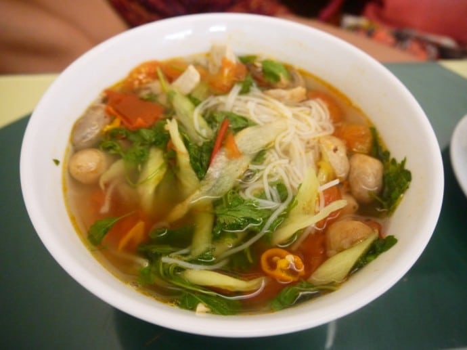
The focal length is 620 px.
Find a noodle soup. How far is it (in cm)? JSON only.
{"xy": [231, 183], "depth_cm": 29.8}
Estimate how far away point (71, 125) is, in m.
0.311
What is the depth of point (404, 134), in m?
0.296
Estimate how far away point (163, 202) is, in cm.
30.4
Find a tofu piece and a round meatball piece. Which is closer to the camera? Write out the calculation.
Tofu piece: at (187, 80), depth ≈ 34.1 cm
Round meatball piece: at (365, 177), depth ≈ 30.2 cm
Depths: 30.2 < 34.1
Answer: round meatball piece
